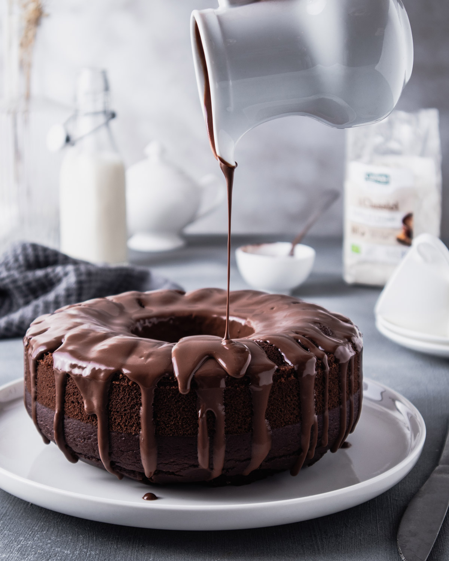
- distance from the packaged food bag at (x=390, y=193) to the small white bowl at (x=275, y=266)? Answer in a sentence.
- They're about 15.2 cm apart.
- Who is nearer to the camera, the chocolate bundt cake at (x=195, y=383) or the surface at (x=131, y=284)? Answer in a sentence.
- The chocolate bundt cake at (x=195, y=383) is closer to the camera.
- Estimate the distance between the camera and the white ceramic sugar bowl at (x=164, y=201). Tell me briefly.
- Approximately 126.4 cm.
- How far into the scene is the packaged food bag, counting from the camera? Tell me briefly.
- Somewhere near 108.2 cm.
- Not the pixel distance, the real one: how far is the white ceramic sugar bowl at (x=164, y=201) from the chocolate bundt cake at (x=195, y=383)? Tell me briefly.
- Around 60.3 cm.
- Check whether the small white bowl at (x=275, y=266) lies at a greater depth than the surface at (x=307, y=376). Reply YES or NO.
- YES
